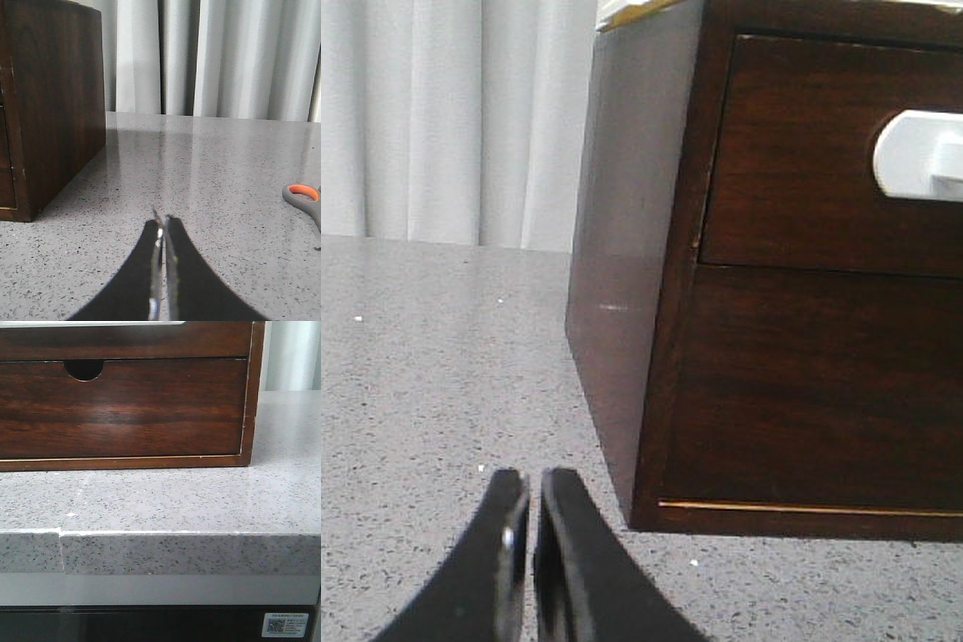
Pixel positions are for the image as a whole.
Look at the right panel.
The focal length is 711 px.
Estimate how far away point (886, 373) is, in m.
0.287
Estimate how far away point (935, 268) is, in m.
0.274
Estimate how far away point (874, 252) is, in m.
0.270
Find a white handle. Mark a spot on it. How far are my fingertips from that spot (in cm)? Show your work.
Where the fingertips would meet: pixel (536, 520), depth ~ 11.6 cm
White handle: pixel (945, 155), depth ~ 25.1 cm
Forward = object depth - fingertip depth = 25.1 - 11.6 = 13.5 cm
Right of the fingertips ~ 14.2 cm
Down from the fingertips ~ -9.0 cm
Total distance = sqrt(forward**2 + right**2 + down**2) = sqrt(13.5**2 + 14.2**2 + (-9.0)**2) = 21.6 cm
